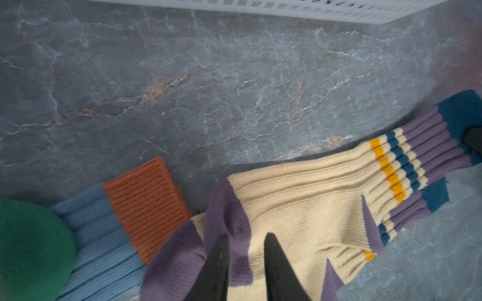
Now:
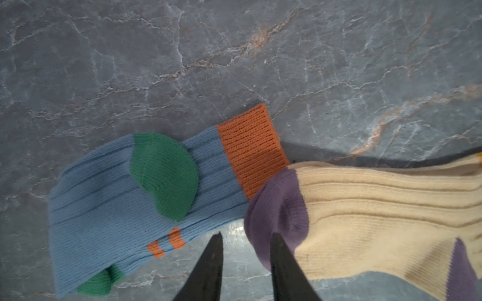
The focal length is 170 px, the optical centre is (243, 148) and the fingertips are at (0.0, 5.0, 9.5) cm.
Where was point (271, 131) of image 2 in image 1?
[169, 186]
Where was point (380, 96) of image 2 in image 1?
[271, 146]
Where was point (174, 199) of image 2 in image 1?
[32, 286]
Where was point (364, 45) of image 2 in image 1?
[256, 103]
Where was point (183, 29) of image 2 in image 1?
[59, 73]
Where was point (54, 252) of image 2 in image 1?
out of view
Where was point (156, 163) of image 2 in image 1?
[2, 244]
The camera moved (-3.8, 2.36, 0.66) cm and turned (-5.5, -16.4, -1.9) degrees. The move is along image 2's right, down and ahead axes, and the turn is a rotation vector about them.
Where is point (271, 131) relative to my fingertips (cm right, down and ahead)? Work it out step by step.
Match in image 1: (169, 186)
Lens distortion: small
Without the rotation = (169, 186) rotated by (5.5, 16.4, 1.9) degrees = (222, 165)
Shift in x = 222 - 271 = -49 px
Pixels from centre = 222 - 243 = -21 px
Depth = (focal length * move right - pixels from centre * move ahead) / shift = (170 * (-3.8) - (-21) * 0.66) / (-49) = (-646 - (-13.86)) / (-49) = -632.14 / (-49) = 12.9 cm
Right of the camera = (x - centre x) * depth / focal length = (271 - 243) * 12.9 / 170 = 2.1 cm
Down from the camera = (y - centre y) * depth / focal length = (131 - 148) * 12.9 / 170 = -1.3 cm
Offset = (right, down, depth) - fingertips = (2.1, -1.3, 12.9) - (0.0, 5.0, 9.5) = (2.1, -6.3, 3.4) cm
Between the fingers? no
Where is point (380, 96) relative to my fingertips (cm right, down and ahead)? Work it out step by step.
Match in image 1: (271, 146)
Lens distortion: small
Without the rotation = (271, 146) rotated by (5.5, 16.4, 1.9) degrees = (326, 130)
Shift in x = 326 - 380 = -54 px
Pixels from centre = 326 - 243 = 83 px
Depth = (focal length * move right - pixels from centre * move ahead) / shift = (170 * (-3.8) - 83 * 0.66) / (-54) = (-646 - 54.78) / (-54) = -700.78 / (-54) = 13.0 cm
Right of the camera ≈ 10.6 cm
Down from the camera ≈ -3.8 cm
Offset = (right, down, depth) - fingertips = (10.6, -3.8, 13.0) - (0.0, 5.0, 9.5) = (10.6, -8.8, 3.5) cm
Between the fingers? no
